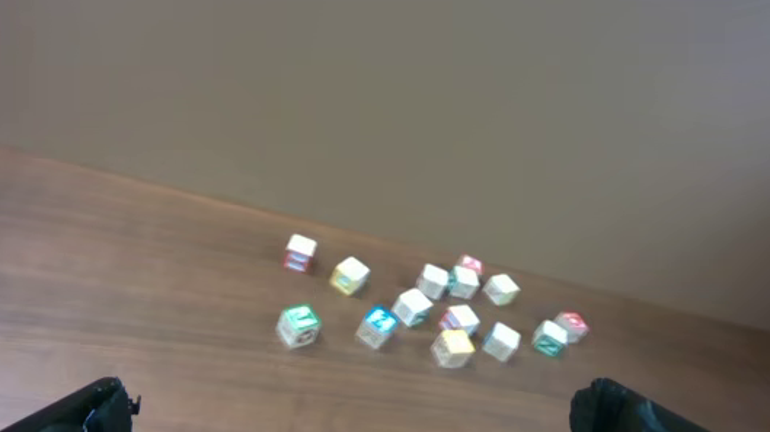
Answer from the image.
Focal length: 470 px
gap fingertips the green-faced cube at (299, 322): 38.9 cm.
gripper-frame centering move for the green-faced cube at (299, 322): Left: 6.2 cm / down: 21.6 cm.
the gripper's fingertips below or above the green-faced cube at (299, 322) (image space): Below.
